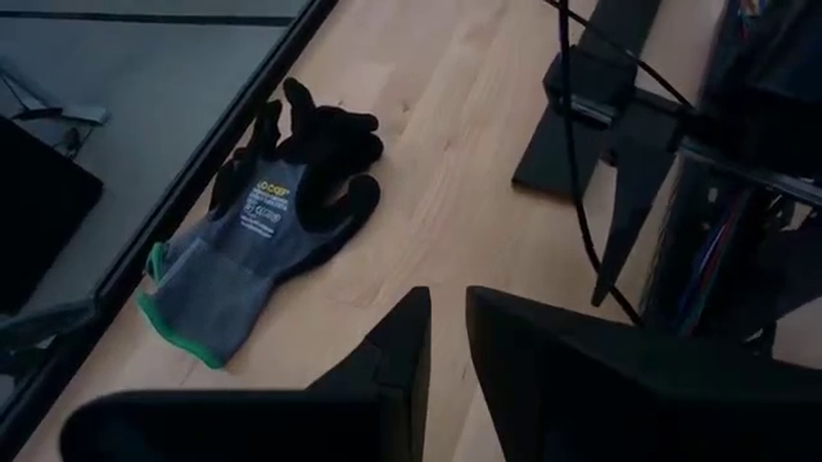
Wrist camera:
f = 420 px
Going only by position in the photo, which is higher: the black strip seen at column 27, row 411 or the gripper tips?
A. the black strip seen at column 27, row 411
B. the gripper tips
B.
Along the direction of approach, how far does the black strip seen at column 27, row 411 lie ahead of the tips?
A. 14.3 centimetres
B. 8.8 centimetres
A.
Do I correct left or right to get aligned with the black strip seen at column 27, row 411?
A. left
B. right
A.
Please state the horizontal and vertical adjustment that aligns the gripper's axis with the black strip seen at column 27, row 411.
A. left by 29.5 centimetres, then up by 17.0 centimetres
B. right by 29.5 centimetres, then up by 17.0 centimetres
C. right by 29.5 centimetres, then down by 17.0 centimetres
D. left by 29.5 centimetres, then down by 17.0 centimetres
D.
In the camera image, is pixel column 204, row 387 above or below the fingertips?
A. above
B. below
B.
